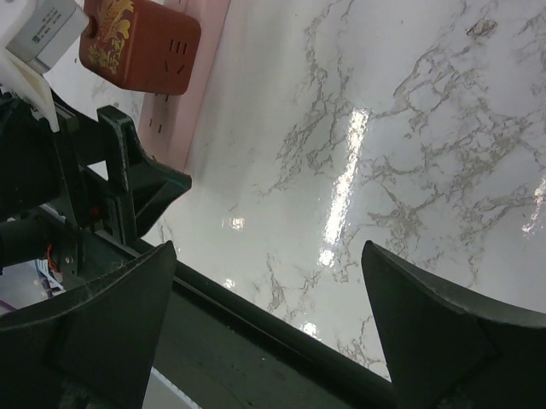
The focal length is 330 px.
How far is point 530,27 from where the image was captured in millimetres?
163

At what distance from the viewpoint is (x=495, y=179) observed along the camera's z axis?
0.180m

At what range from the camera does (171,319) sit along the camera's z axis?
36.3 centimetres

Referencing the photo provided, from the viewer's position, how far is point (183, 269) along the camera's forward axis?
13.65 inches

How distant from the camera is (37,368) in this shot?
0.207ft

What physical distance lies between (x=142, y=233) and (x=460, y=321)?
22.9 centimetres

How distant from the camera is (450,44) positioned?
0.182 meters

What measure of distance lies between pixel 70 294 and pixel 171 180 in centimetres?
18.8

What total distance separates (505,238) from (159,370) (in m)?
0.379

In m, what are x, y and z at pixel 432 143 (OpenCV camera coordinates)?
(0.094, -0.036, 0.195)

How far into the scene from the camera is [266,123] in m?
0.258

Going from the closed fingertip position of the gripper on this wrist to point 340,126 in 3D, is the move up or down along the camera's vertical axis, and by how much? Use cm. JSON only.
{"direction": "up", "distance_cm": 7.4}

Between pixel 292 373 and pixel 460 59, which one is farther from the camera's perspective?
pixel 292 373

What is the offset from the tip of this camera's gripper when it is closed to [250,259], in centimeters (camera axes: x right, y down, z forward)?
(-1.6, 2.6, 14.1)

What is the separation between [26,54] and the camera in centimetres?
17.7

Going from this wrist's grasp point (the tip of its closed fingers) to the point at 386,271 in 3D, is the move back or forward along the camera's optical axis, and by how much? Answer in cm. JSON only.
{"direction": "back", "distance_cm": 3.1}

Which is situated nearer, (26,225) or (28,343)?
(28,343)

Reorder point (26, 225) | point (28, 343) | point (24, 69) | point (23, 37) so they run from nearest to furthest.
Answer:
point (28, 343), point (23, 37), point (24, 69), point (26, 225)

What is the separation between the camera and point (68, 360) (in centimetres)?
7.2

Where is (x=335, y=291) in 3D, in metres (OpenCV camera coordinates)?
(0.048, 0.064, 0.248)

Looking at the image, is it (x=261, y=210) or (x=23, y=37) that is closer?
(x=23, y=37)

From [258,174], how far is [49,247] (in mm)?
385

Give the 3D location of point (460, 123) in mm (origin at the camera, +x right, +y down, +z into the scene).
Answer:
(106, -46, 185)

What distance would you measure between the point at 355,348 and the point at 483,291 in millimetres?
99

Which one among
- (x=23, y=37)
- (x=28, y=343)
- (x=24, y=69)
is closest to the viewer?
(x=28, y=343)

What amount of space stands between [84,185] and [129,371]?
0.157 metres

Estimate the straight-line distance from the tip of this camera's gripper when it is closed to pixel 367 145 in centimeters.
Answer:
11.1
